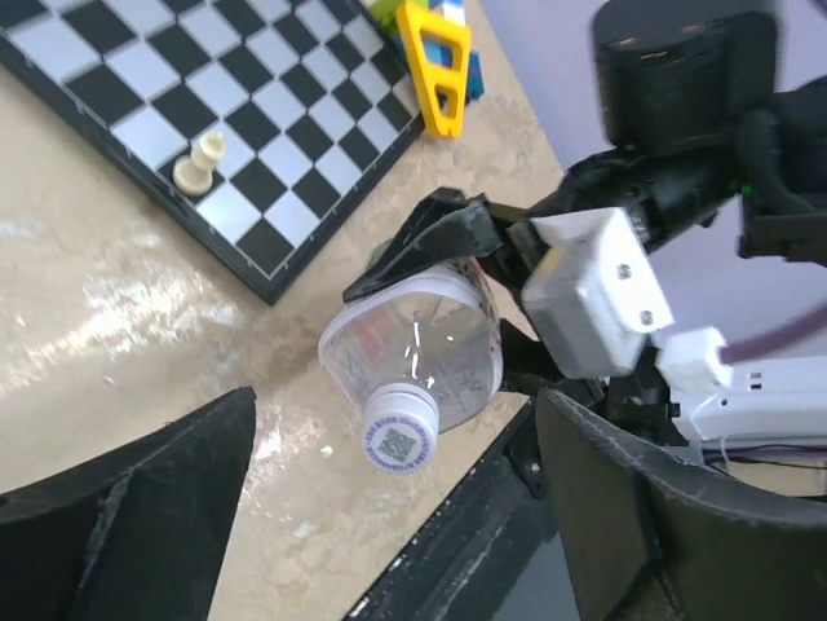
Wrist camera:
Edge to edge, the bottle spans 0.078 m.
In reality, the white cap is 0.028 m wide.
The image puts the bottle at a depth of 0.225 m.
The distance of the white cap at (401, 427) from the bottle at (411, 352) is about 0.045 m.
